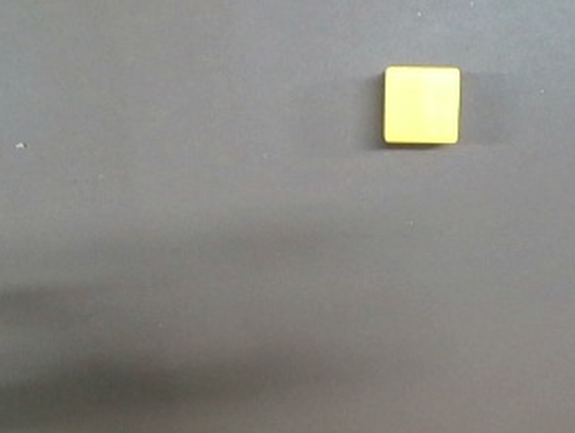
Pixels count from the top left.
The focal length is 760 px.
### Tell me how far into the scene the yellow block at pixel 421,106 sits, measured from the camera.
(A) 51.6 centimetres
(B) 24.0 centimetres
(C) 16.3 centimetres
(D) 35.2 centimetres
(A)

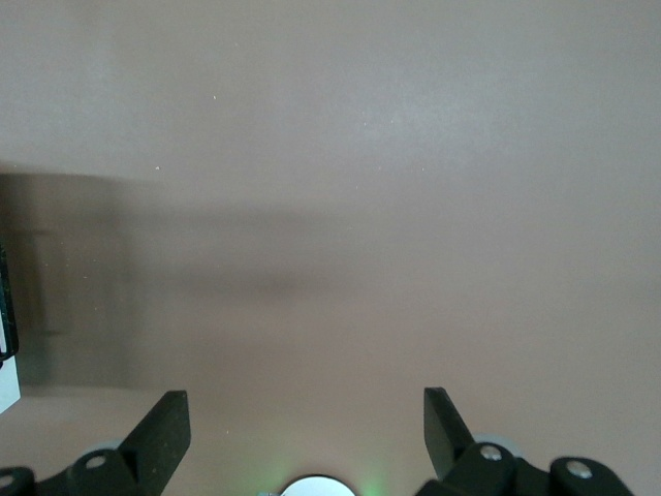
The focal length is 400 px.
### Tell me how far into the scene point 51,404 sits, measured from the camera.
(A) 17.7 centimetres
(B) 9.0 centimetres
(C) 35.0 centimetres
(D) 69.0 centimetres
(D)

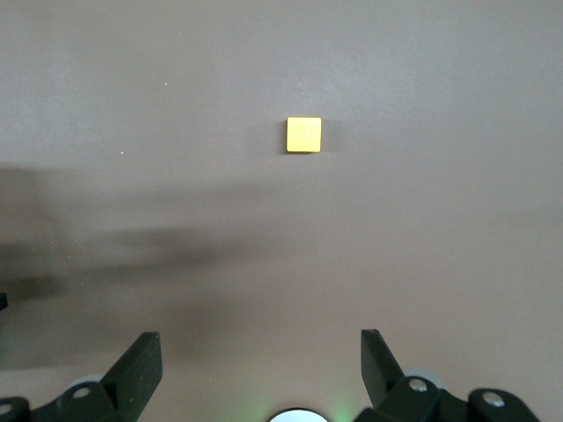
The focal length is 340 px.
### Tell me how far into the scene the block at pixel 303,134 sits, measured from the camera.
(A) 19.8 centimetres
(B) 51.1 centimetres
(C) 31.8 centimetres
(B)

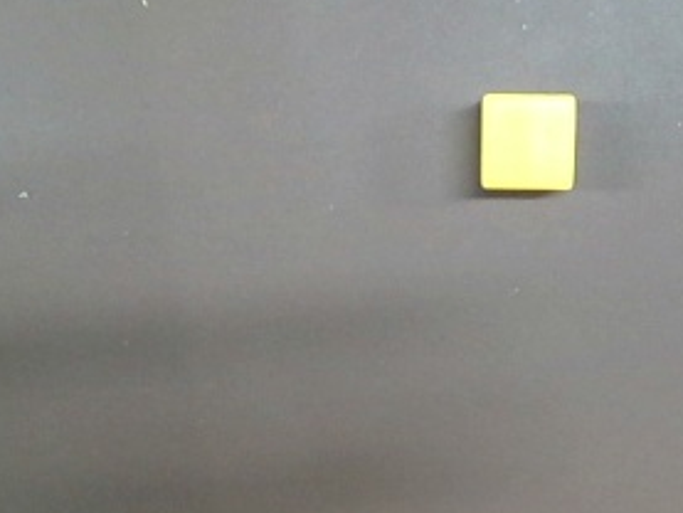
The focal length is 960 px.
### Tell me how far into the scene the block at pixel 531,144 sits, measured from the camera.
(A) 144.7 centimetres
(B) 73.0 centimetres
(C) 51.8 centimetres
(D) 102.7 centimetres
(C)

